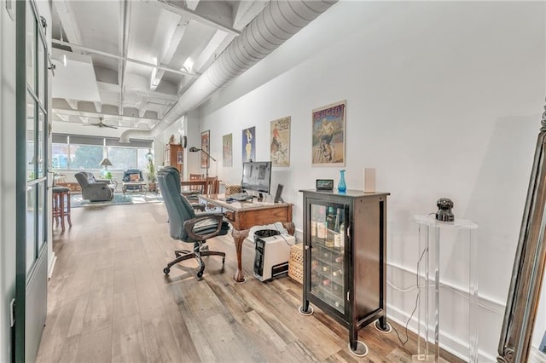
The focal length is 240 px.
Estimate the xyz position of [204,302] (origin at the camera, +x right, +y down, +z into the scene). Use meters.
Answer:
(-0.60, 1.06, 2.08)

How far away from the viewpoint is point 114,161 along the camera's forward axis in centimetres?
1108

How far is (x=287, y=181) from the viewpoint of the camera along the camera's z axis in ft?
9.86

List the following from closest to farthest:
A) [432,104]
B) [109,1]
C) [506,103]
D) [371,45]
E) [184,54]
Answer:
[506,103]
[432,104]
[371,45]
[109,1]
[184,54]

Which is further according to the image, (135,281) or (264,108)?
(264,108)

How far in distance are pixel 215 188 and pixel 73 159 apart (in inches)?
363

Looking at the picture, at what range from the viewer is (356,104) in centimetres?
211

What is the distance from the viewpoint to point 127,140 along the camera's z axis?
1031 cm

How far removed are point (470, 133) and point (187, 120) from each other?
5.91 metres

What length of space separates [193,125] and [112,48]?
2436 mm

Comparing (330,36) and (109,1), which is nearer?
(330,36)

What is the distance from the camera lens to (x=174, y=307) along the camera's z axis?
6.61 ft

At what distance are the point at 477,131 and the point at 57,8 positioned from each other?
4.13 metres

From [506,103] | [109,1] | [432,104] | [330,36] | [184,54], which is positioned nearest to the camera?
[506,103]

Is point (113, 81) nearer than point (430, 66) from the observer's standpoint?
No

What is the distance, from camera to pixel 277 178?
3.18m

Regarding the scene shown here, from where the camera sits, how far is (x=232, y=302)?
6.89ft

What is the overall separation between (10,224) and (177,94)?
5.45m

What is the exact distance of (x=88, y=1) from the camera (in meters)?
2.76

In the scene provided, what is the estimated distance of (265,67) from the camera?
11.1ft

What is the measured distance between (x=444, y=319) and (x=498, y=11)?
6.25 feet

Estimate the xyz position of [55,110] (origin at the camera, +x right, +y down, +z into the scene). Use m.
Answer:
(-6.52, -2.13, 7.11)

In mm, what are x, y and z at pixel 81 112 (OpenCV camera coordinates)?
(-6131, -2198, 7609)
